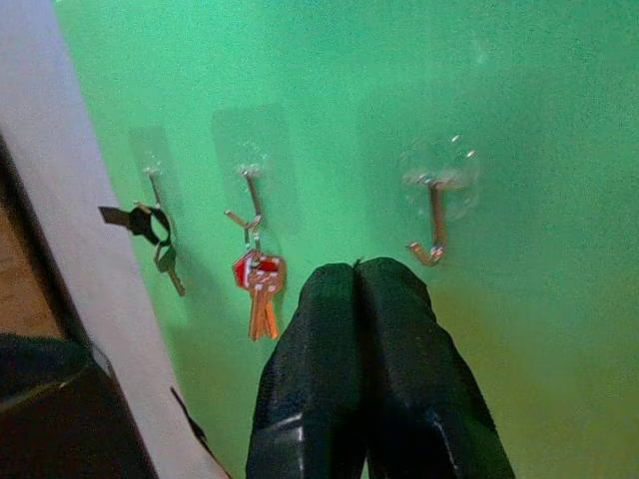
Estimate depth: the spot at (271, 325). 19.4 cm
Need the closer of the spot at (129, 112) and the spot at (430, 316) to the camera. The spot at (430, 316)
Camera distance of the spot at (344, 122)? 12.7 cm
